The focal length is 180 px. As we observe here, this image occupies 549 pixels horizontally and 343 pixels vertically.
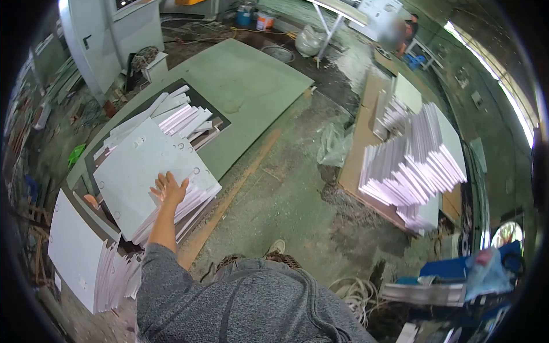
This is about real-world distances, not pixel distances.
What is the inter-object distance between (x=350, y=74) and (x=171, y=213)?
266.6 cm

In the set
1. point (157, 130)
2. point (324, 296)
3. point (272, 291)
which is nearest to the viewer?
point (272, 291)

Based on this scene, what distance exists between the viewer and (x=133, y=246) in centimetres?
53.0

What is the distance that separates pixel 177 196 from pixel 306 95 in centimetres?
160.7

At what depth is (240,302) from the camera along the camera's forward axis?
17.7 cm

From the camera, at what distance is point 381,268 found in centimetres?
105.1

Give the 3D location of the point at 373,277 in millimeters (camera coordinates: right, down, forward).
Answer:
(775, 841, 1059)

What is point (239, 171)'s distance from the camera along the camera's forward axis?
51.23 inches

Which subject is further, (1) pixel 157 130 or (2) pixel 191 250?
(2) pixel 191 250

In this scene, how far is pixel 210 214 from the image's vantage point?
1.130m

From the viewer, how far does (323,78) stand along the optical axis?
197.0cm

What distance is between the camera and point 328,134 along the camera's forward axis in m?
1.603

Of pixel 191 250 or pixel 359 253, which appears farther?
pixel 359 253

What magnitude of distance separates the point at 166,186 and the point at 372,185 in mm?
1263

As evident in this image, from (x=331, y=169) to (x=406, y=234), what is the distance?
1076 millimetres

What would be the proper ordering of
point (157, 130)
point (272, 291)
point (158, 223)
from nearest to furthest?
1. point (272, 291)
2. point (158, 223)
3. point (157, 130)

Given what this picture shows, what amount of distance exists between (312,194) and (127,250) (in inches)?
49.83

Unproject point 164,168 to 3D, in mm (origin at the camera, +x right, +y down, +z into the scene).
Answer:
(-383, -11, 535)

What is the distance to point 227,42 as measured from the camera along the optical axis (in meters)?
1.363

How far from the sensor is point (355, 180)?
1.282 metres

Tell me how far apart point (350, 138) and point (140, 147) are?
149.4 cm

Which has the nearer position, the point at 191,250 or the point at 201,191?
the point at 201,191

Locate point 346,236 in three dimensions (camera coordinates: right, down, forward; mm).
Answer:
(569, 511, 1265)
